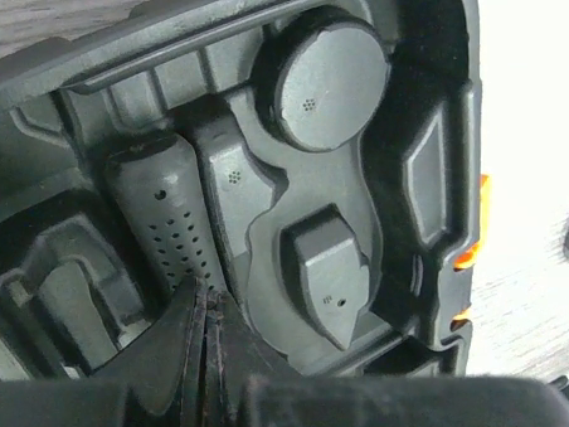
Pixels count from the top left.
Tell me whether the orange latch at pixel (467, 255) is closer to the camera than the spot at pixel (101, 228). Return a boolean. False
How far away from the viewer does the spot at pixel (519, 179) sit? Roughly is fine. Approximately 25 centimetres.
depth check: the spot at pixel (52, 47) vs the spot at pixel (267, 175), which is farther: The spot at pixel (267, 175).
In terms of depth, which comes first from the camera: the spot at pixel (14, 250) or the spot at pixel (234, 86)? The spot at pixel (14, 250).
